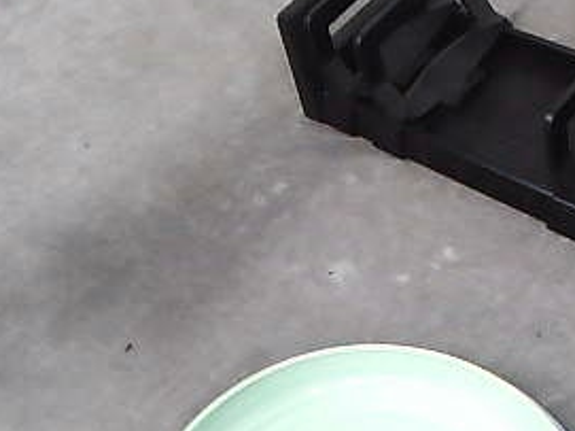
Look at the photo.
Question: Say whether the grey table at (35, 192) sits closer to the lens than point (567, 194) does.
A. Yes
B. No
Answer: B

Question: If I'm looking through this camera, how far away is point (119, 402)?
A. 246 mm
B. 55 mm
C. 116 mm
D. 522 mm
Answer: D

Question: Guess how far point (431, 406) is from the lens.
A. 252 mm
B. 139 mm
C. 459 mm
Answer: C

